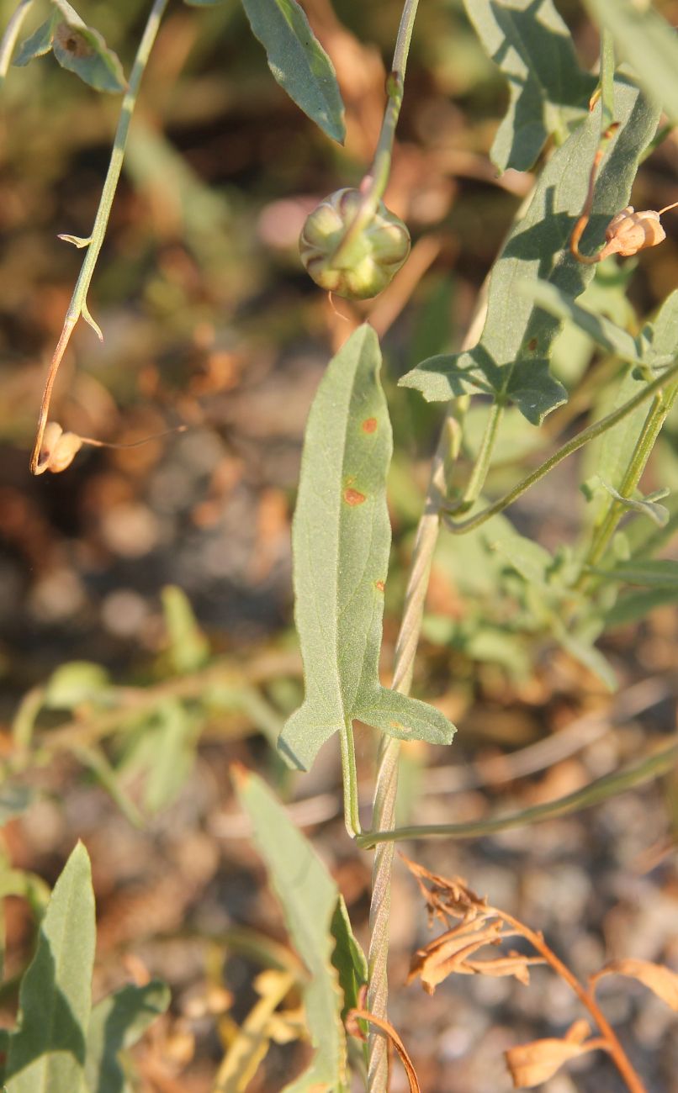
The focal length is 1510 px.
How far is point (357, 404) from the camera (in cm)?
10.7
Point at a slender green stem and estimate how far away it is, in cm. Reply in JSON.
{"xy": [349, 780], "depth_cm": 11.1}
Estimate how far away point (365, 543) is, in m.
0.110
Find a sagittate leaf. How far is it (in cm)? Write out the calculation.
Location: (348, 561)
Opposite edges: (312, 761), (351, 335)
Size in the image = √((351 − 312)² + (761 − 335)²) = 428 px
True size ≈ 3.1 cm
Distance from the camera = focal length × true size / size in the image = 1510 × 3.1 / 428 = 10.9 cm
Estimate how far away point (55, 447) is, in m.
0.122
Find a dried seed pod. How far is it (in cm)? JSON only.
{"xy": [349, 251], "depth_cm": 10.4}
